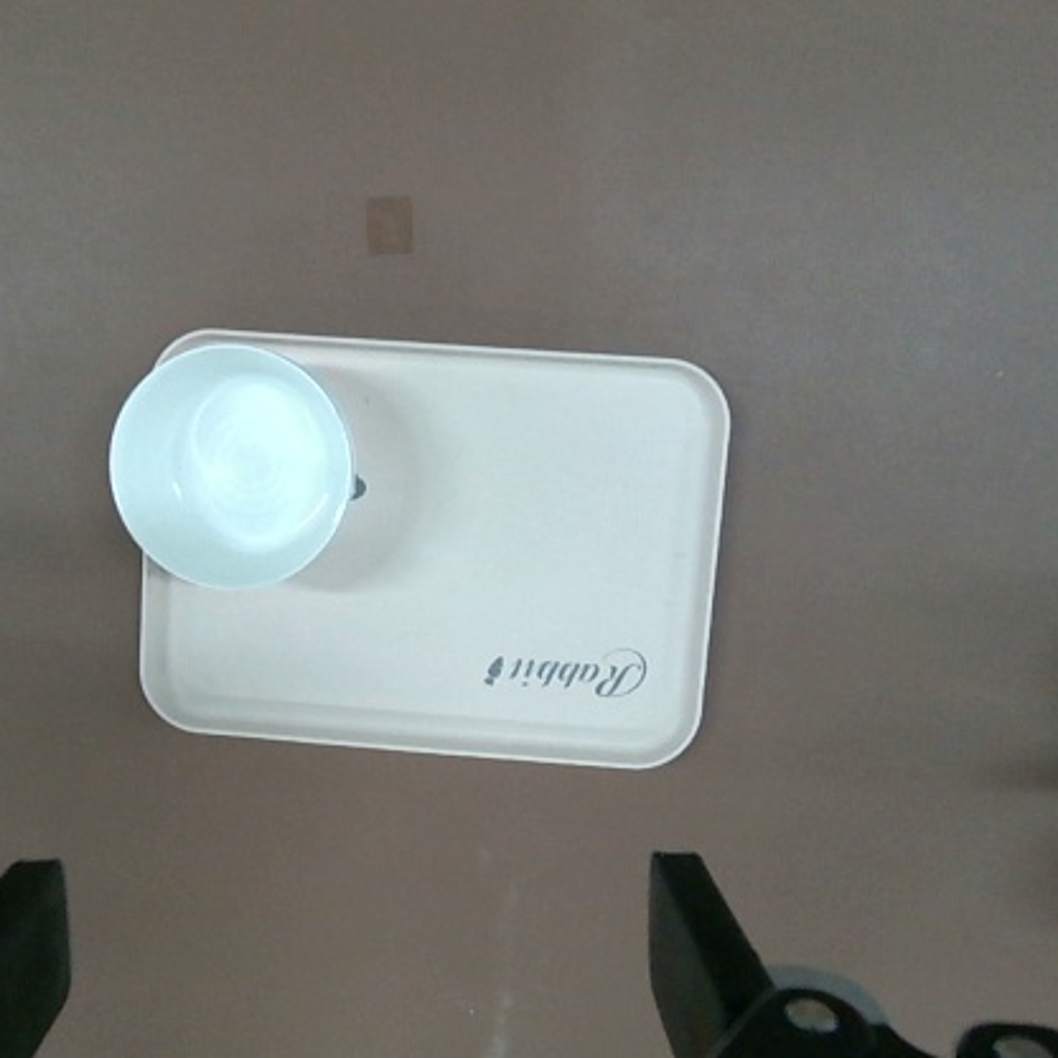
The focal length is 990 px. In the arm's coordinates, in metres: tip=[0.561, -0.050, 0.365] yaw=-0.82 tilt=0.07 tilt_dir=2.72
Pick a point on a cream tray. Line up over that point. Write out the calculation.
Cream tray: pixel (570, 517)
Spot straight below the gripper: (452, 537)
Error right in the picture ≈ 0.063 m
Error up in the picture ≈ 0.011 m
Picture right, in the arm's axes = (cos(yaw), sin(yaw)) = (cos(-0.82), sin(-0.82)) = (0.682, -0.731)
Picture up, in the arm's axes = (-sin(yaw), cos(yaw)) = (0.731, 0.682)
Move = error right × picture right + error up × picture up = 0.063 × (0.682, -0.731) + 0.011 × (0.731, 0.682) = (0.051, -0.039) m
Target = tip + move = (0.561, -0.050) + (0.051, -0.039) = (0.612, -0.089) m
Length of the move = √(0.051² + (-0.039)²) = 0.064 m
Already lined up (within 0.02 m)? 0.064 ≥ 0.02, so no
